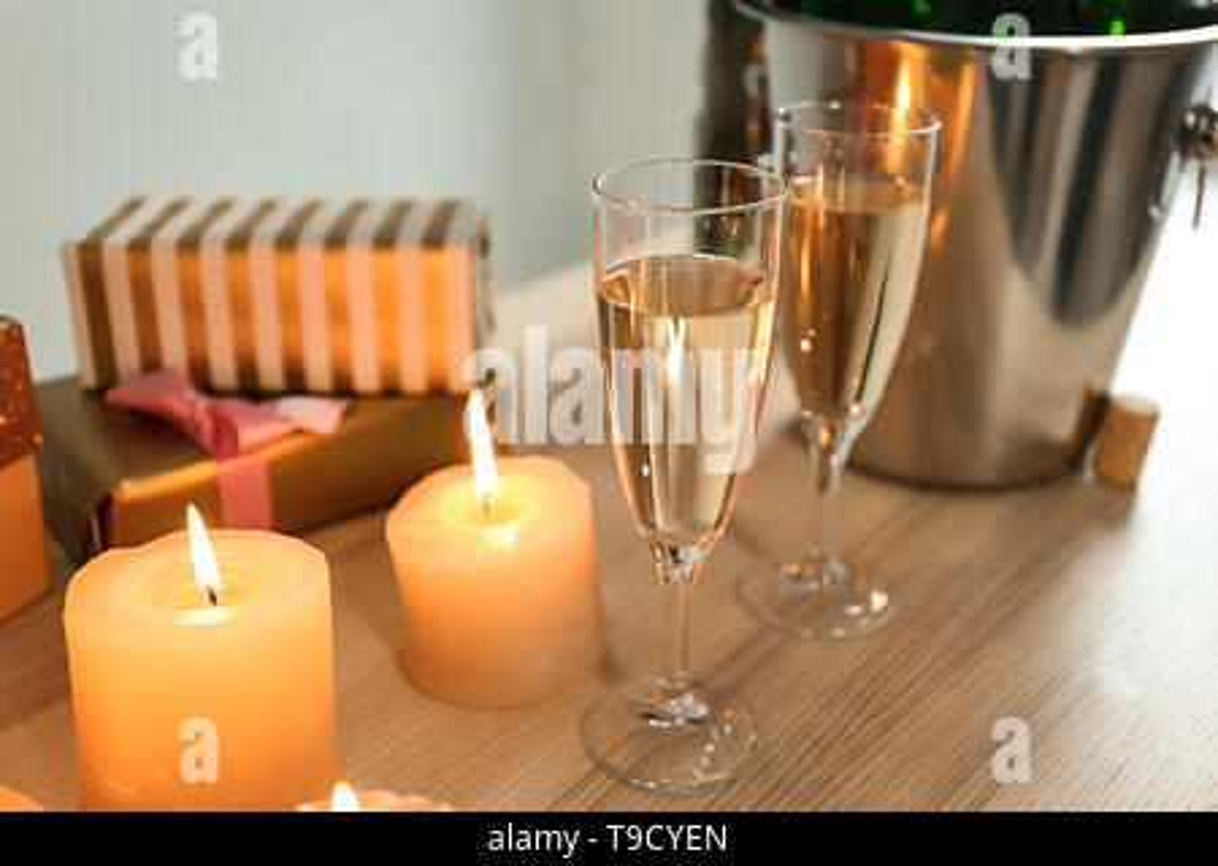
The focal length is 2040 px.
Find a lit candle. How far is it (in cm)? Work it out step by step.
Pixel: (496, 577)
Endpoints: (477, 393), (502, 707)
Apparent size = sqrt((502 - 477)**2 + (707 - 393)**2) = 315 px
True size ~ 11.3 cm
Depth = focal length * true size / apparent size = 2040 * 11.3 / 315 = 73.2 cm
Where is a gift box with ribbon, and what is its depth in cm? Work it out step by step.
Pixel: (228, 458)
Endpoints: (39, 469), (461, 442)
Apparent size = sqrt((461 - 39)**2 + (469 - 442)**2) = 423 px
True size ~ 16.7 cm
Depth = focal length * true size / apparent size = 2040 * 16.7 / 423 = 80.5 cm
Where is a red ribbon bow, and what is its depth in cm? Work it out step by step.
Pixel: (231, 434)
Endpoints: (112, 388), (328, 434)
Apparent size = sqrt((328 - 112)**2 + (434 - 388)**2) = 221 px
True size ~ 8.7 cm
Depth = focal length * true size / apparent size = 2040 * 8.7 / 221 = 80.3 cm
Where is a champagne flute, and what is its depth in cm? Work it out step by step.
Pixel: (683, 426)
Endpoints: (667, 788), (688, 161)
Apparent size = sqrt((688 - 667)**2 + (788 - 161)**2) = 627 px
True size ~ 20.4 cm
Depth = focal length * true size / apparent size = 2040 * 20.4 / 627 = 66.4 cm
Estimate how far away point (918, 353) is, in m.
0.86
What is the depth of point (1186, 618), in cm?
79.2
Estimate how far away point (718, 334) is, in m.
0.65
